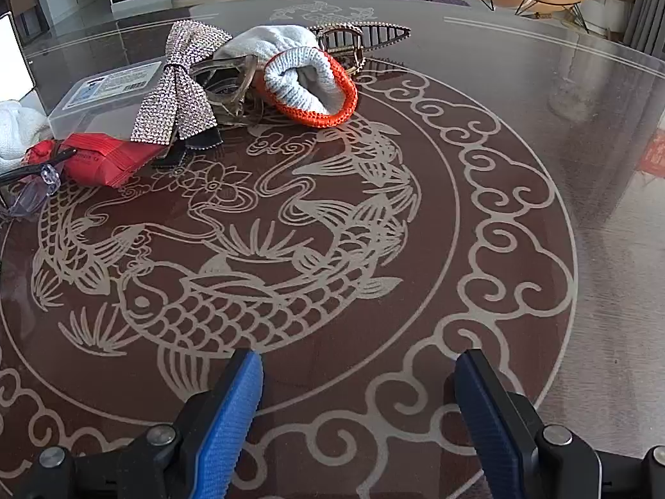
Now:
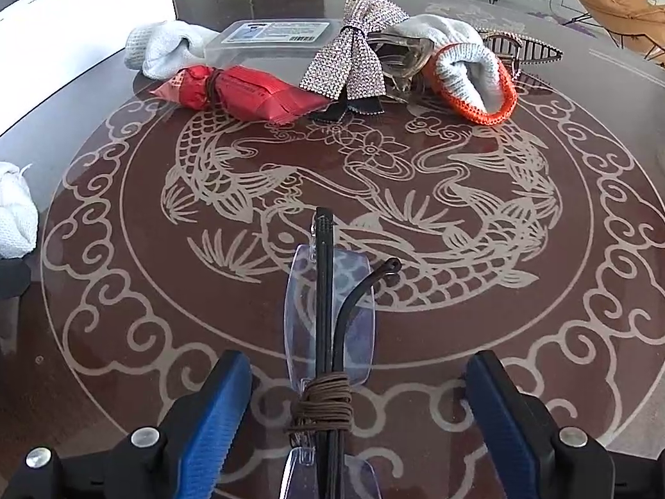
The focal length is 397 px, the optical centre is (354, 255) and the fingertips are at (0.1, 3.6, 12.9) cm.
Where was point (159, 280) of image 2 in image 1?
[42, 372]
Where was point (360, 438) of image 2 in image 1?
[246, 491]
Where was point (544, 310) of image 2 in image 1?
[413, 313]
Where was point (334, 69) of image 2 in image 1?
[161, 113]
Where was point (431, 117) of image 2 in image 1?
[273, 133]
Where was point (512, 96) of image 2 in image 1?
[352, 89]
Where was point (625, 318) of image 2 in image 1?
[511, 297]
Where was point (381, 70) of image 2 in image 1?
[208, 101]
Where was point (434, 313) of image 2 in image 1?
[294, 346]
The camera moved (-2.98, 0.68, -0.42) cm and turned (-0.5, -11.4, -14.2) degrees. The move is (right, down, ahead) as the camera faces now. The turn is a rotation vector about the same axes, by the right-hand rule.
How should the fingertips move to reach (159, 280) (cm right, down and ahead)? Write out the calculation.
Same point in image 1: (42, 372)
Lens distortion: too large to triangulate
Depth by eye ≈ 14.9 cm
Right of the camera ≈ -8.0 cm
Down from the camera ≈ 1.0 cm
Offset = (right, down, depth) − fingertips = (-8.0, 1.0, 14.9) − (0.1, 3.6, 12.9) = (-8.1, -2.6, 2.0) cm
If I closed now, would that point be between the fingertips? no
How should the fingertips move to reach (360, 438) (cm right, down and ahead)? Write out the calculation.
Same point in image 1: (246, 491)
Lens distortion: too large to triangulate
Depth by eye ≈ 11.2 cm
Right of the camera ≈ 0.2 cm
Down from the camera ≈ 5.6 cm
Offset = (right, down, depth) − fingertips = (0.2, 5.6, 11.2) − (0.1, 3.6, 12.9) = (0.1, 2.0, -1.7) cm
If I closed now, would that point be between the fingertips? maybe
